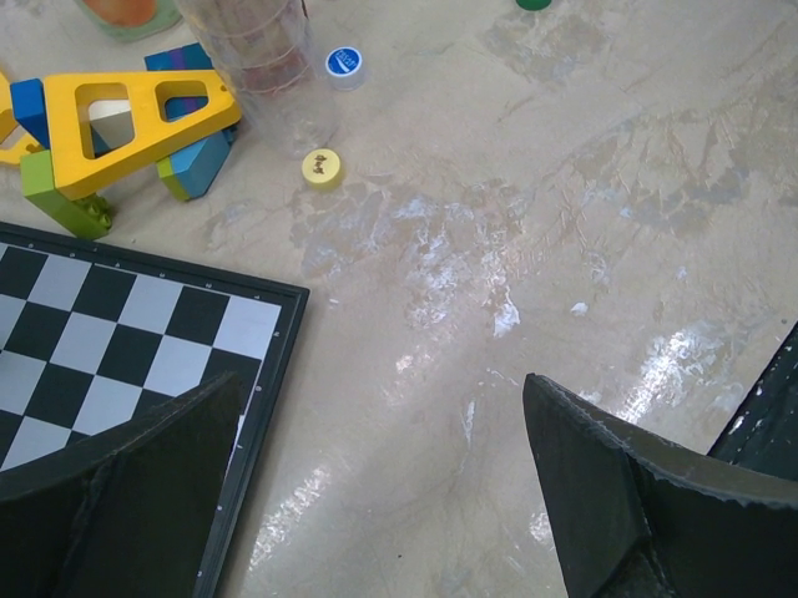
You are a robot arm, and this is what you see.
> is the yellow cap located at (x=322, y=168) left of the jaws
yes
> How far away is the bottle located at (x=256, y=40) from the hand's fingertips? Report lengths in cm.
20.9 cm
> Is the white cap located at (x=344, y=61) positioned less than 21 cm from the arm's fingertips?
no
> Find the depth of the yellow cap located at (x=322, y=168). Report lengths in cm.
35.0 cm
